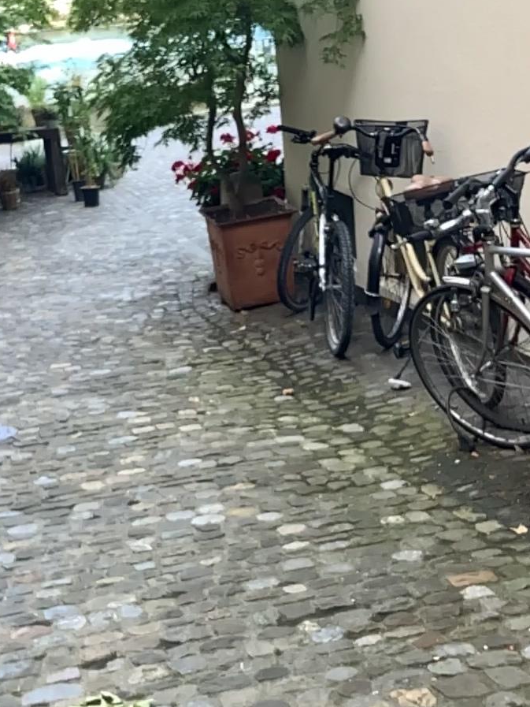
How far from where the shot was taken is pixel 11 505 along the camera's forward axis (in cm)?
452

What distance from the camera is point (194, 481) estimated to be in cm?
462

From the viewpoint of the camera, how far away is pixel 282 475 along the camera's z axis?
4.60 m

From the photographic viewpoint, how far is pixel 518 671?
10.0 feet

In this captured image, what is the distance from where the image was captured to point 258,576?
3758mm

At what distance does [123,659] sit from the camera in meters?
3.29

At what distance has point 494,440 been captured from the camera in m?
4.63
